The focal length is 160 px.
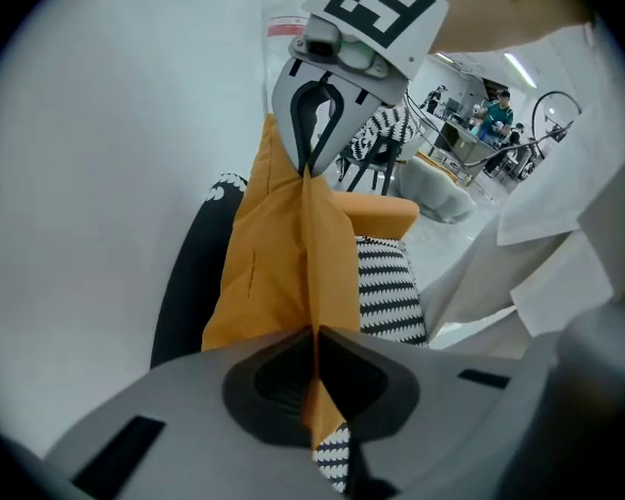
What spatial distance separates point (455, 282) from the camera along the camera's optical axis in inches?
15.98

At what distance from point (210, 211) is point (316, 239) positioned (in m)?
0.288

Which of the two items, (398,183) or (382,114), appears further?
(398,183)

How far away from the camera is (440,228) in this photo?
1.235m

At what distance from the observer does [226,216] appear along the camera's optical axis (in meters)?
0.324

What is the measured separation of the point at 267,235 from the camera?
0.133 meters

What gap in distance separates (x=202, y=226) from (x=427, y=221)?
62.70 inches

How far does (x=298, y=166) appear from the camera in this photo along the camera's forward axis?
0.156m

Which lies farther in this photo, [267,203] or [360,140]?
[360,140]

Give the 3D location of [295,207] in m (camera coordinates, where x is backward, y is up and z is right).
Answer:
(-0.142, 0.038, -0.015)

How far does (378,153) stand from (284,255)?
3.108ft

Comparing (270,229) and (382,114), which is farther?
(382,114)

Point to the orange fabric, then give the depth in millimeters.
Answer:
(280, 260), 126 millimeters

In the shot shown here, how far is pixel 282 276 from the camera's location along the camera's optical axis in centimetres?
12.3

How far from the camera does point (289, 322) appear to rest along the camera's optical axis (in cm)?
11.3

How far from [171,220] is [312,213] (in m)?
0.252

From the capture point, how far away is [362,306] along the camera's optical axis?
1.582 ft

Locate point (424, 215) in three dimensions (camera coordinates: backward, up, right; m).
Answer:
(-1.279, 0.314, 1.021)
